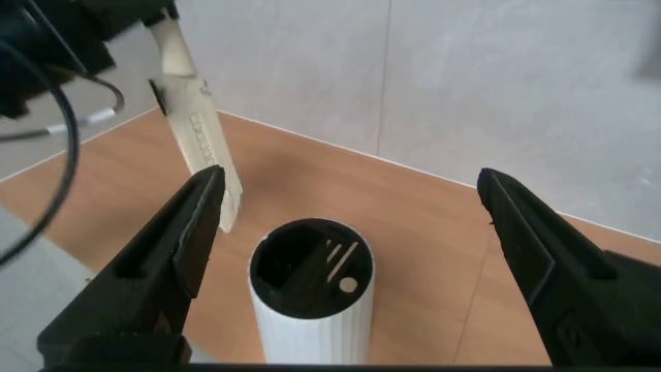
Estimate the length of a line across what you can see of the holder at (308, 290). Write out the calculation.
Actual span ≈ 13.7 cm
Opposite edges: (251, 290), (372, 292)
Span in the image = √((372 - 251)² + (292 - 290)²) = 121 px
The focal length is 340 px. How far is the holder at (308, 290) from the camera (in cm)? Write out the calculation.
Depth = focal length · actual span / span in the image = 340 · 13.7 / 121 = 38.5 cm
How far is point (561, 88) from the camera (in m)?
0.608
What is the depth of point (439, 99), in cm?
73.0
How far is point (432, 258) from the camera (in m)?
0.673
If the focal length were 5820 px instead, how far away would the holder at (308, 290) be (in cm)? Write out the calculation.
Depth = focal length · actual span / span in the image = 5820 · 13.7 / 121 = 659.0 cm
